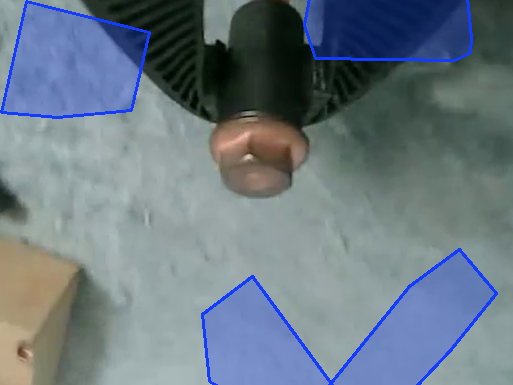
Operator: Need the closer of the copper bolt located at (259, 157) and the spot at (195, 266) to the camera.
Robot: The copper bolt located at (259, 157)
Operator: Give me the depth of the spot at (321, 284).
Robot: 10.1 inches
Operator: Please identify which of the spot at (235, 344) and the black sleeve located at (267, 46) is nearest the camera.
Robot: The black sleeve located at (267, 46)
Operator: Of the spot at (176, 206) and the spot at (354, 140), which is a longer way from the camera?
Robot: The spot at (176, 206)
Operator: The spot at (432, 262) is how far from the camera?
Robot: 9.3 inches
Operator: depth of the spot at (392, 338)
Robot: 10.6 inches
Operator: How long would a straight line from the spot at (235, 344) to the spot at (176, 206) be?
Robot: 4.1 inches
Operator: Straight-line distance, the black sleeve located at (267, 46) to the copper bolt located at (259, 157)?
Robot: 1.1 inches
